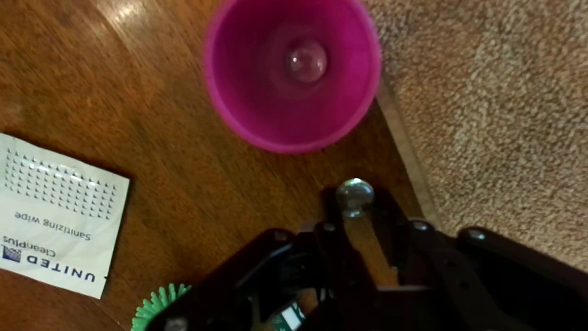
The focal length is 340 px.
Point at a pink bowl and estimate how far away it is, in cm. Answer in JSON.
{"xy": [288, 111], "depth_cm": 14.2}
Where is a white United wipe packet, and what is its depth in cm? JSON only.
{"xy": [62, 196], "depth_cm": 16.7}
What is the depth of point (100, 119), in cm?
15.4
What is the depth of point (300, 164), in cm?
16.2
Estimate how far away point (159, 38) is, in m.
0.140
